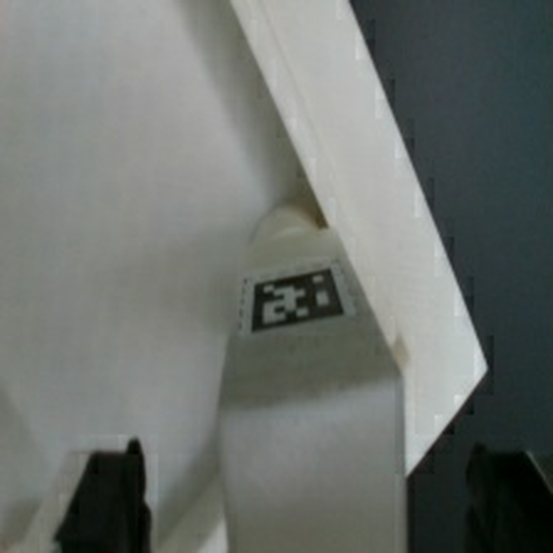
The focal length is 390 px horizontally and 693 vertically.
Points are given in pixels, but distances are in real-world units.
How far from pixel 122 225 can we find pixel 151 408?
4.1 cm

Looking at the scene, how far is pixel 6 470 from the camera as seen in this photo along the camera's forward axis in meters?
0.152

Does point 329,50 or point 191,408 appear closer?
point 329,50

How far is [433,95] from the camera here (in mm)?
145

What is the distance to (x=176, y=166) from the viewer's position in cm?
14.0

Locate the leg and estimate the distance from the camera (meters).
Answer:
(309, 371), 0.068 meters

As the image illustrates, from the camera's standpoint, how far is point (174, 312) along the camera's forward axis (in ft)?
0.481

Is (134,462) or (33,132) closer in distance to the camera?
(134,462)

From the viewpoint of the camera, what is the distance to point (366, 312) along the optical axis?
8.1 centimetres

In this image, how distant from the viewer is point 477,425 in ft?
0.546

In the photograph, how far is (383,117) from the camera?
0.115m

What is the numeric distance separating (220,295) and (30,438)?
81 millimetres

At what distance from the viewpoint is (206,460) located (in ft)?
0.508

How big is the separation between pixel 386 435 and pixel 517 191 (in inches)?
4.75

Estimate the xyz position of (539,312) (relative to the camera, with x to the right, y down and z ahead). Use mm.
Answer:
(106, 9, 160)

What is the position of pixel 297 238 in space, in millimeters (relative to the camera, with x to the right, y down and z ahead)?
(5, -6, 126)

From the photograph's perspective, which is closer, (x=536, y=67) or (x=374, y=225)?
(x=374, y=225)
